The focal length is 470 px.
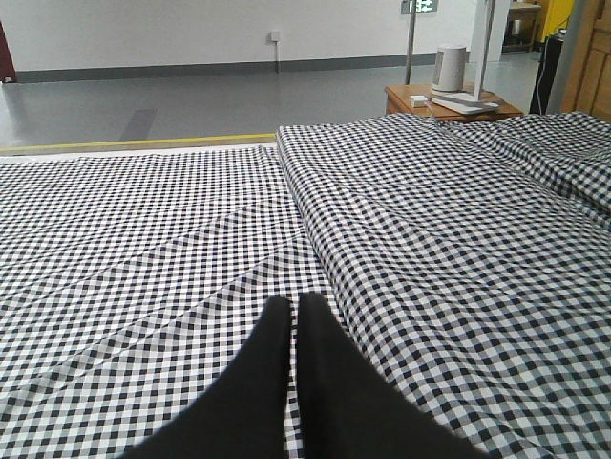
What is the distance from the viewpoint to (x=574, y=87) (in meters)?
1.548

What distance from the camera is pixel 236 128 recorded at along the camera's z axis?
126.84 inches

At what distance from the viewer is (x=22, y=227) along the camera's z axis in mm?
1069

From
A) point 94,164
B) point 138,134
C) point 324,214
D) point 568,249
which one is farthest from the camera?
point 138,134

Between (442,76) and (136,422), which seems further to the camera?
(442,76)

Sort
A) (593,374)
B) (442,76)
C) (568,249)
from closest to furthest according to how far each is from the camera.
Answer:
1. (593,374)
2. (568,249)
3. (442,76)

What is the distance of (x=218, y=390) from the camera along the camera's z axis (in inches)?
2.98

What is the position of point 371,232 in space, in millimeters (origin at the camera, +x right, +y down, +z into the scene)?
(141, 42, 863)

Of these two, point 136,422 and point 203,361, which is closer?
point 136,422

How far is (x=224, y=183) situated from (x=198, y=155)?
237 millimetres

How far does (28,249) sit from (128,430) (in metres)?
0.554

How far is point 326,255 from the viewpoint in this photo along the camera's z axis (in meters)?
0.855

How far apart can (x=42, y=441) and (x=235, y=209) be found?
0.620 m

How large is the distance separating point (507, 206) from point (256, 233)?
0.504m

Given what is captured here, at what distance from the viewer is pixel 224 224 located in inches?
41.28

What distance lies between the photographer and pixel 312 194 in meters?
1.023

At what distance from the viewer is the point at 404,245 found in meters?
0.823

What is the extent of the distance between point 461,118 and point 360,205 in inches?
36.16

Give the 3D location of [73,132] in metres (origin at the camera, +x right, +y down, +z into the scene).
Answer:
(-1.506, -0.527, 3.239)

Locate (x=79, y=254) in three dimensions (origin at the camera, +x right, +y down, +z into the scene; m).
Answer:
(-0.436, 0.091, 0.962)

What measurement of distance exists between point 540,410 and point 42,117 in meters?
3.868

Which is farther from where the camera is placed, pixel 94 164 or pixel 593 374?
pixel 94 164

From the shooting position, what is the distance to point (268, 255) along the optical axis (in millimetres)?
927
